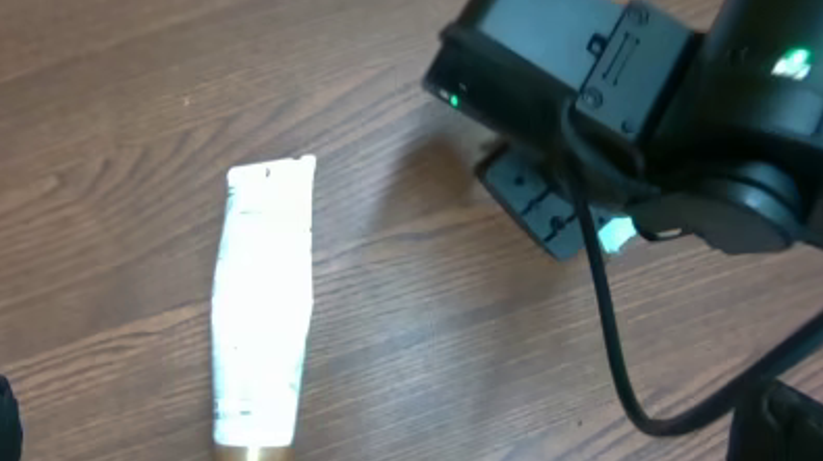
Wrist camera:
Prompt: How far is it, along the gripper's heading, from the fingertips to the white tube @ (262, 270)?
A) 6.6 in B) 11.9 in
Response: B

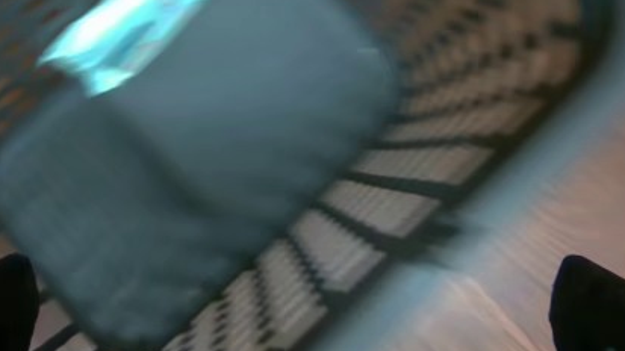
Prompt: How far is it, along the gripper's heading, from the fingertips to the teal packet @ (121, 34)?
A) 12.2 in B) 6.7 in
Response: A

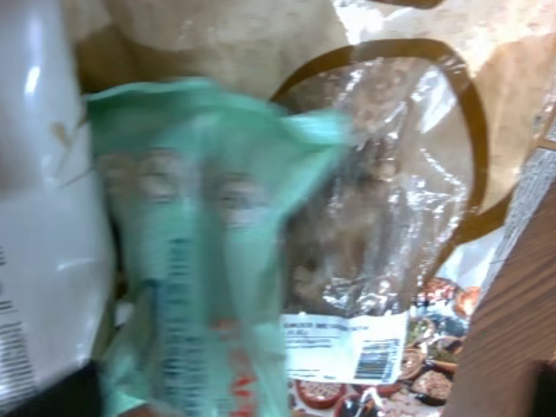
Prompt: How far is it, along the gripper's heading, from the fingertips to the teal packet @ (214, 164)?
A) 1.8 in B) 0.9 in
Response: A

